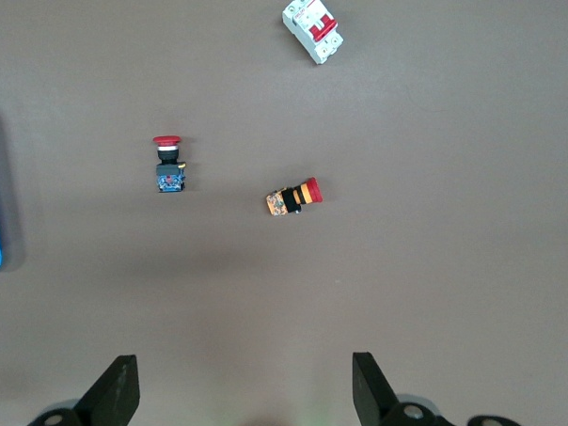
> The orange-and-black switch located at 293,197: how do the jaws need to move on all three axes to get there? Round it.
Right 5 centimetres, up 6 centimetres, forward 37 centimetres.
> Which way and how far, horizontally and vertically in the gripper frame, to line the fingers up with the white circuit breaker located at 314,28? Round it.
Right 7 centimetres, up 26 centimetres.
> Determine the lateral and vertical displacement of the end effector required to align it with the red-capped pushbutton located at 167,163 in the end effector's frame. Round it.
Left 13 centimetres, up 11 centimetres.
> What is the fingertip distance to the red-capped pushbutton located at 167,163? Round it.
~41 centimetres.
